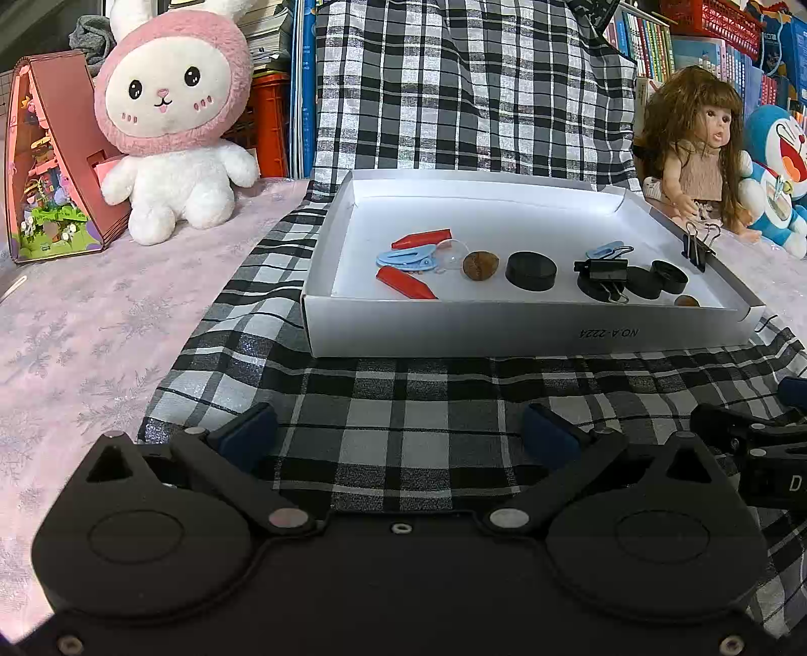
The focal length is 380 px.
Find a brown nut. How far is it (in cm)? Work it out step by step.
Location: (480, 265)
Edges: (462, 266), (498, 266)
Size in the image = 498 - 462 = 36 px
Physical size: about 2.4 cm
Depth = focal length * physical size / size in the image = 380 * 2.4 / 36 = 25.3 cm
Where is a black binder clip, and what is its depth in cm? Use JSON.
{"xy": [603, 267], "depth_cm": 21.8}
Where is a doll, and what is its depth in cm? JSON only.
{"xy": [701, 151], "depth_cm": 34.1}
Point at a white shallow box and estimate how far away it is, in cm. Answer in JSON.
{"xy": [505, 333], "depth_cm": 17.5}
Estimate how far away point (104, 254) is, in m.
0.295
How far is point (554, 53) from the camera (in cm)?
34.7
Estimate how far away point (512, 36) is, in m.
0.343
